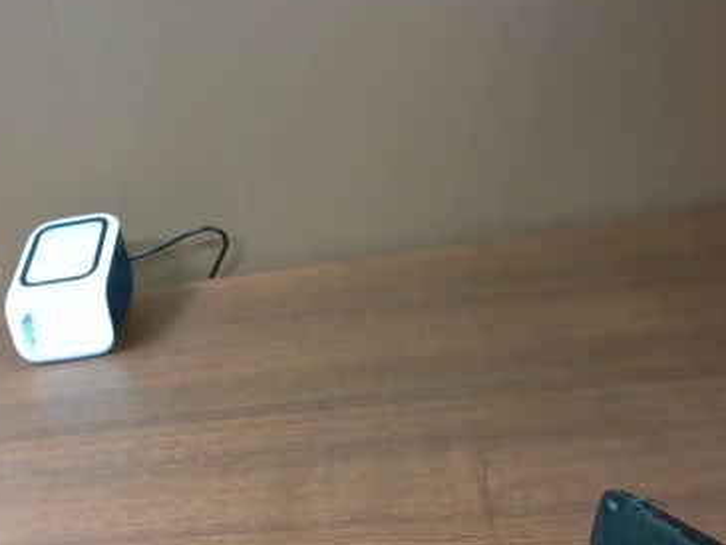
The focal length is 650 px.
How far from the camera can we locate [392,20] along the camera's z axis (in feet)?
1.830

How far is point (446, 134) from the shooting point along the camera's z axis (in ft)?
1.972

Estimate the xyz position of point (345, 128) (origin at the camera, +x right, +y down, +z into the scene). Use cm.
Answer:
(-1.8, -13.1, 59.4)

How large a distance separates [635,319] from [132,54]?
1.512 feet

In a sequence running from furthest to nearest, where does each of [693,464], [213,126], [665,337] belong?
[213,126] → [665,337] → [693,464]

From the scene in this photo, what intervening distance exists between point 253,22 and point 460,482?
0.410 m

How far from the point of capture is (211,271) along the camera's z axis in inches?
25.42

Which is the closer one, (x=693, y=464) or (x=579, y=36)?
(x=693, y=464)

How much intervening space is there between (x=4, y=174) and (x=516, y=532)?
0.548 metres

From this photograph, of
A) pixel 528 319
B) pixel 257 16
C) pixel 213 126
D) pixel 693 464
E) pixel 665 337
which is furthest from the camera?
pixel 213 126

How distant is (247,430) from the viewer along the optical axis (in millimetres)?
409

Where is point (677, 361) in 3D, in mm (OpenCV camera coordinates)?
(194, 55, 429)

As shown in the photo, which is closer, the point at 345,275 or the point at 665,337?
the point at 665,337

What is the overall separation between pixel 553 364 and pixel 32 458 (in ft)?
1.152

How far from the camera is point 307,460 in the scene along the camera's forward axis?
378 millimetres

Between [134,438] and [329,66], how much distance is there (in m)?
0.353

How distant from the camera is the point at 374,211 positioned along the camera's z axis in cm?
62.8

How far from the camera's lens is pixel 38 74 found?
0.555 m

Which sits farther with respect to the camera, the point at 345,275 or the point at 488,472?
the point at 345,275

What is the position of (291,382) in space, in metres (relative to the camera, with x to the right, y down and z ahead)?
(-0.052, 0.078, 0.454)

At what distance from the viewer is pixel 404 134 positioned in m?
0.600

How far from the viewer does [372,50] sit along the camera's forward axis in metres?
0.567

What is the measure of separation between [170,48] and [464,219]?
31.4cm
